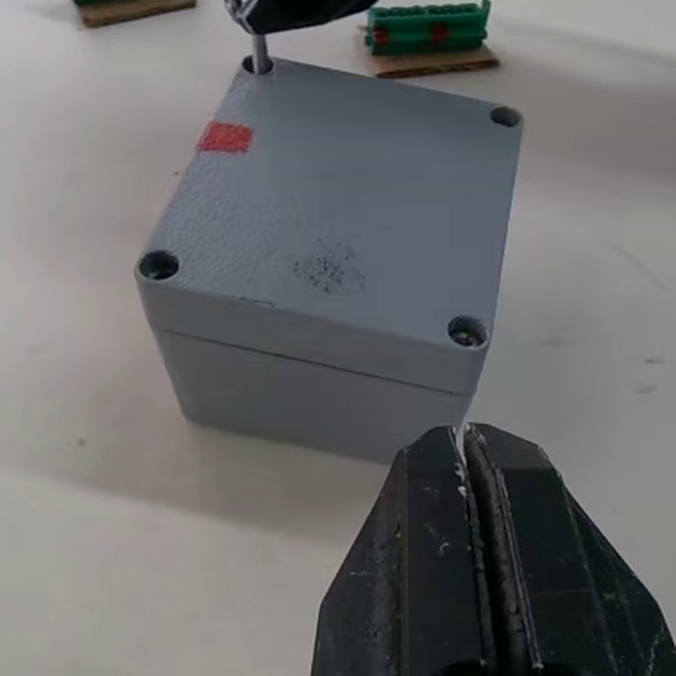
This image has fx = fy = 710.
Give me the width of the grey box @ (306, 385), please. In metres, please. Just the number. 0.071
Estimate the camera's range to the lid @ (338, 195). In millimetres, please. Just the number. 153
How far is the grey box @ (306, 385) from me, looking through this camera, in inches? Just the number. 6.1
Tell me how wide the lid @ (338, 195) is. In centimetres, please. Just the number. 7.0
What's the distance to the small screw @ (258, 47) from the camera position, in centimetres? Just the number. 16.8
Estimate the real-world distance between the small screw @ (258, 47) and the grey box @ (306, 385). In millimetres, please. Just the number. 84
